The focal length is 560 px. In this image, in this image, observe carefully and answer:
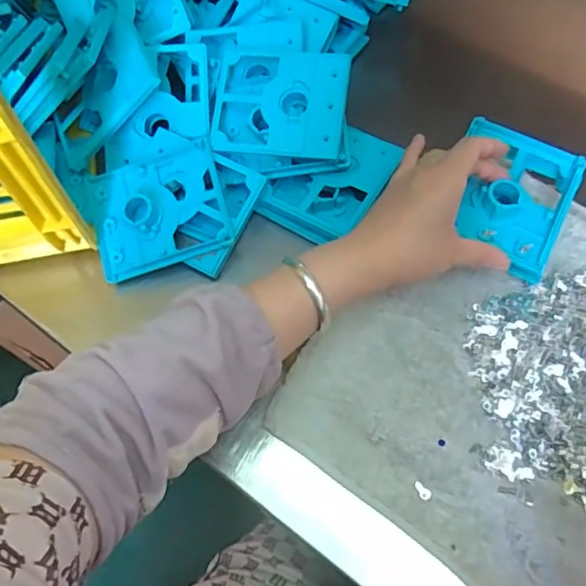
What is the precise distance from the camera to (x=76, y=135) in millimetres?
537

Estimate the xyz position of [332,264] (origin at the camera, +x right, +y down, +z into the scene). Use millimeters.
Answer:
(27, -19, 376)

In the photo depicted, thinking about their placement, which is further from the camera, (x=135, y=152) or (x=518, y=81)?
(x=518, y=81)

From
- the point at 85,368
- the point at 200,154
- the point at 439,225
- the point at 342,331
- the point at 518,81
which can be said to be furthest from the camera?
the point at 518,81

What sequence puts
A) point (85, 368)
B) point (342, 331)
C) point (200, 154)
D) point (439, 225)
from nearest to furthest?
point (85, 368) → point (439, 225) → point (342, 331) → point (200, 154)

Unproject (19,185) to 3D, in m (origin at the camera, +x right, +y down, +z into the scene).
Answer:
(-0.195, -0.076, 0.400)

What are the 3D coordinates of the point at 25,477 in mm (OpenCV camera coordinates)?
(-122, 85, 258)

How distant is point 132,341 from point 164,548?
2.968ft

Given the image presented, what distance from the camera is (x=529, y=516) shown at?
0.380 metres

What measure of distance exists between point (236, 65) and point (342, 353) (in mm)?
290

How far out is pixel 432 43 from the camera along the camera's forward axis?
58.8 centimetres

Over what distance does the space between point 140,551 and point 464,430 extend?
875 mm

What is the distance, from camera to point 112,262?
47.5 cm

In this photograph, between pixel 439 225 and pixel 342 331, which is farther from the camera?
pixel 342 331

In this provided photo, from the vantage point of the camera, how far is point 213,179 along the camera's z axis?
0.488m

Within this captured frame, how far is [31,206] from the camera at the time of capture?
0.424m

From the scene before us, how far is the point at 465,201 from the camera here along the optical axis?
1.487 feet

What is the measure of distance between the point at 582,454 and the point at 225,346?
0.265 metres

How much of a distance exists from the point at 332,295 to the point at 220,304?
77 millimetres

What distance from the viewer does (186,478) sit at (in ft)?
3.645

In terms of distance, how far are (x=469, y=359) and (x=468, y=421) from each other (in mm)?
47

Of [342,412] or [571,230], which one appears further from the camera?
[571,230]

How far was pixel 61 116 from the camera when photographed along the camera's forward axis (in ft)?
1.719
